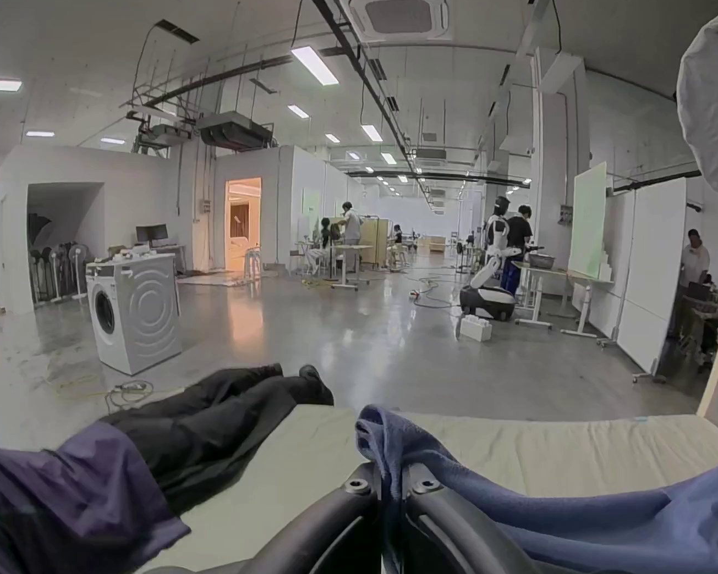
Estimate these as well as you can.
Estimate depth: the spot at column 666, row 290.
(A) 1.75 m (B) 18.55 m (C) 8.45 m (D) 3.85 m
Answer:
A
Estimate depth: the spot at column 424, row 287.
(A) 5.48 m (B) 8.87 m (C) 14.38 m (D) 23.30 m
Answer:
A
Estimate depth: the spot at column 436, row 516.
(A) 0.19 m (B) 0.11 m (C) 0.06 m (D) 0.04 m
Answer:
C
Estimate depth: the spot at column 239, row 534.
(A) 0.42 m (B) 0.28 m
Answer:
A
